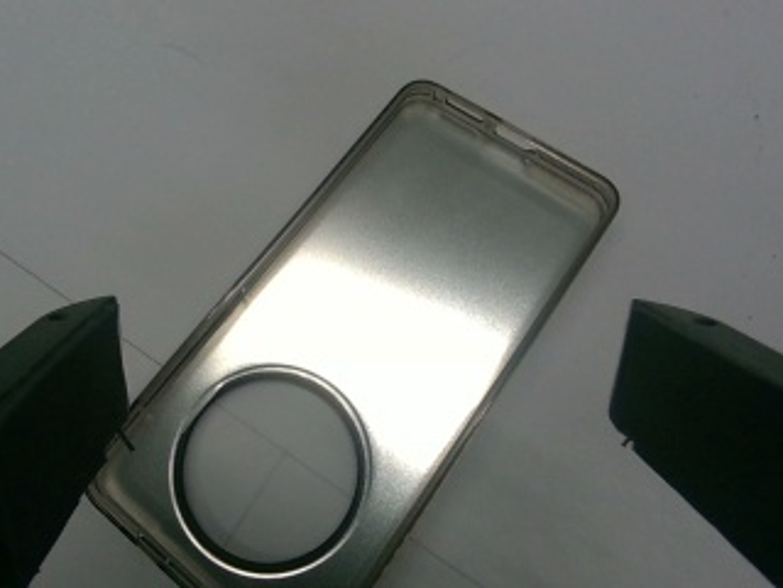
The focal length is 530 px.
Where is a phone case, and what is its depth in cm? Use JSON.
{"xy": [375, 344], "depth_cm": 16.2}
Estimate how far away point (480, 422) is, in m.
0.154
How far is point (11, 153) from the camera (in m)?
0.191
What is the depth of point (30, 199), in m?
0.185
